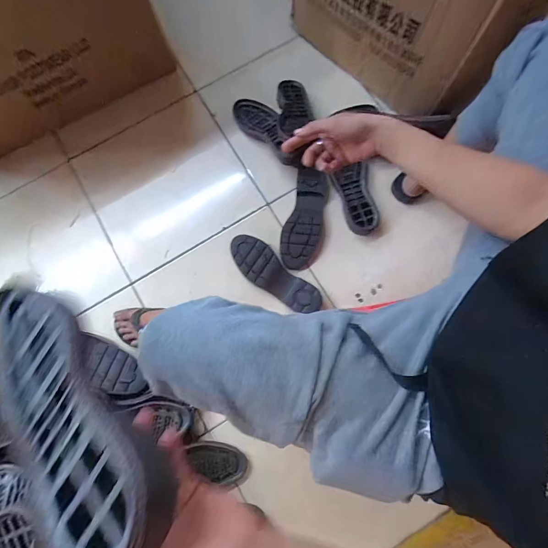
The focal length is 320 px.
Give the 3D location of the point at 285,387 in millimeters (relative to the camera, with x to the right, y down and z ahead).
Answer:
(11, 116, 326)

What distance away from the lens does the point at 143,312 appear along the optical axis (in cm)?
74.1

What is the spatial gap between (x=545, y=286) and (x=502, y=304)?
0.129ft

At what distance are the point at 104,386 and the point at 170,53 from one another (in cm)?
88.1

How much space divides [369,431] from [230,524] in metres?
0.173

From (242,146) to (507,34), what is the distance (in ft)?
2.084

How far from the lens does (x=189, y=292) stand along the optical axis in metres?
0.841

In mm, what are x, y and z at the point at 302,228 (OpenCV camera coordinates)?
(70, -111, 782)

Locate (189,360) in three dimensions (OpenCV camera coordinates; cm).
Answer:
(-8.4, 8.7, 32.0)

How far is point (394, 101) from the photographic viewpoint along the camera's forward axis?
2.877ft

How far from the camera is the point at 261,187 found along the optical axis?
87.5 cm

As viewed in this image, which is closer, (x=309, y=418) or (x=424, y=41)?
(x=309, y=418)

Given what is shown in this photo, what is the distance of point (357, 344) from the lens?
360mm

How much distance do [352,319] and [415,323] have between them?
74 mm

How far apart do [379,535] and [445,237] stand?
664mm

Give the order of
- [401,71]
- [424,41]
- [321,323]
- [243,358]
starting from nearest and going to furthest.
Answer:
[243,358], [321,323], [424,41], [401,71]

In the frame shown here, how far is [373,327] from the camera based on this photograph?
0.395 metres

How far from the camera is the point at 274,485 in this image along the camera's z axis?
0.709 m

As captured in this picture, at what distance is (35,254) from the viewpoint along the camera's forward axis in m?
0.894

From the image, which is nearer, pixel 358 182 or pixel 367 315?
pixel 367 315

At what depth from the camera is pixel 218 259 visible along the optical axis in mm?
827

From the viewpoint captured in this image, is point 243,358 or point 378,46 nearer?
point 243,358

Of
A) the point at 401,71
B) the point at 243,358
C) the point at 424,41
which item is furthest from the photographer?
the point at 401,71
